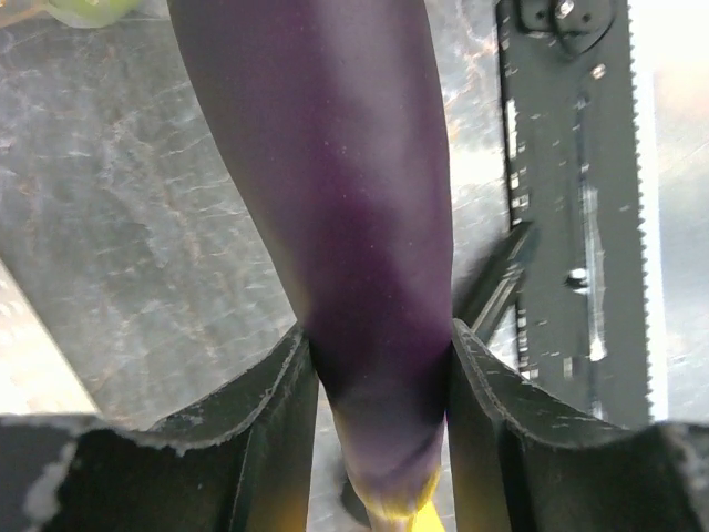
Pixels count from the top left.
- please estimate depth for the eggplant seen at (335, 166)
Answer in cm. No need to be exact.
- 9 centimetres
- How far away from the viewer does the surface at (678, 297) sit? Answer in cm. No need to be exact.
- 38 centimetres
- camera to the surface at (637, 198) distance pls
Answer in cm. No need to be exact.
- 37 centimetres
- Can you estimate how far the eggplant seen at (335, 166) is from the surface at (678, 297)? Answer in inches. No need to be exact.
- 16 inches
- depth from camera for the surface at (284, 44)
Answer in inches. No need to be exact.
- 3 inches
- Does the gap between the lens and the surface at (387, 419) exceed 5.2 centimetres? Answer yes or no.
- yes
